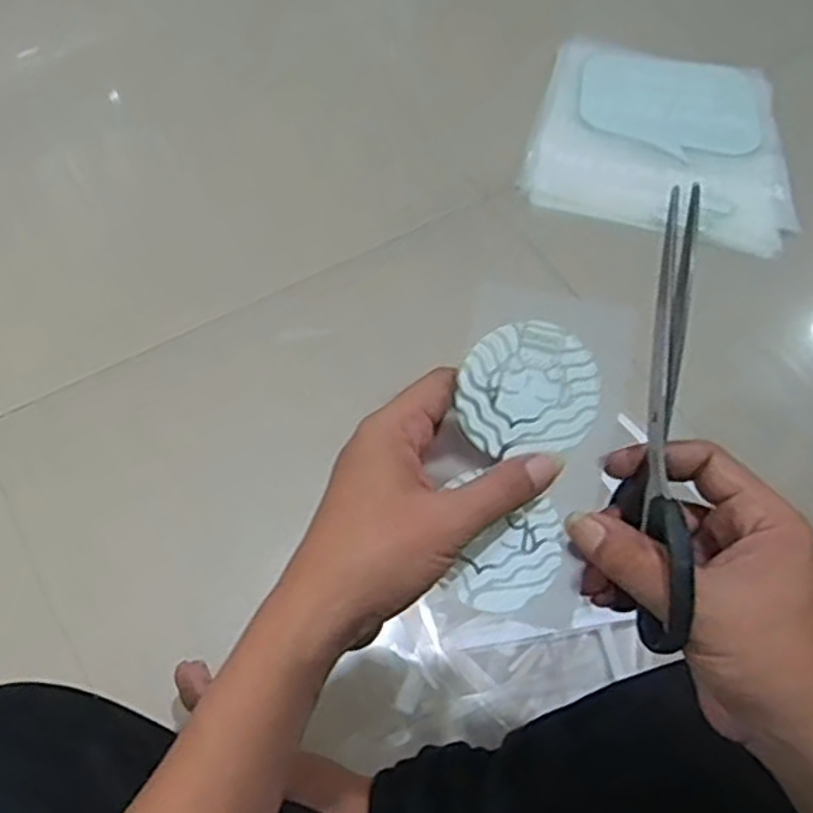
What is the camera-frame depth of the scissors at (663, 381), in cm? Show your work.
Opposite edges: (672, 188), (666, 654)
Physical span across the line of sight ≈ 21.5 cm
Span in pixels = √((672 − 666)² + (654 − 188)²) = 466 px
Focal length ≈ 790 px
Depth = focal length × physical span ÷ span in pixels = 790 × 21.5 ÷ 466 = 36.4 cm
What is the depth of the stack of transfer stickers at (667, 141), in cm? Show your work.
Opposite edges: (524, 159), (797, 220)
Physical span across the line of sight ≈ 31.8 cm
Span in pixels = √((797 − 524)² + (220 − 159)²) = 280 px
Depth = focal length × physical span ÷ span in pixels = 790 × 31.8 ÷ 280 = 89.7 cm
